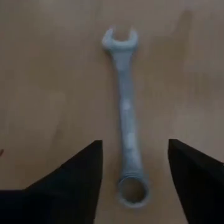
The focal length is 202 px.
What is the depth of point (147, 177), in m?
0.142
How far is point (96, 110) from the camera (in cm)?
15.9
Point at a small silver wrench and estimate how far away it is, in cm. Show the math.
Location: (126, 118)
Opposite edges: (120, 40), (132, 206)
Apparent size = √((132 - 120)² + (206 - 40)²) = 166 px
Real size ≈ 13.0 cm
Depth = focal length × real size / apparent size = 202 × 13.0 / 166 = 15.8 cm
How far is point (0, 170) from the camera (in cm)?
15.4
